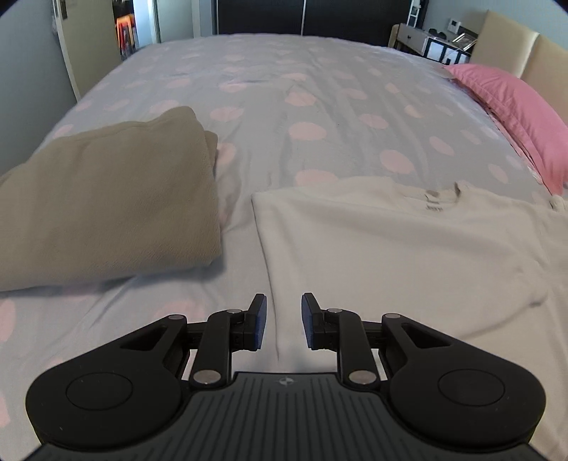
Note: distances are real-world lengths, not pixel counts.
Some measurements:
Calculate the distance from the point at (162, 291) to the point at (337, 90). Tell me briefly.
Roughly 0.642 m in a straight line.
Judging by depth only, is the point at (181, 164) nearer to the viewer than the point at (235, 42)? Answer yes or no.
yes
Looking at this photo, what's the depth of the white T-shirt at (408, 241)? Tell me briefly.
Somewhere near 0.354 m.
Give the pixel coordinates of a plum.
I can't see the plum here.
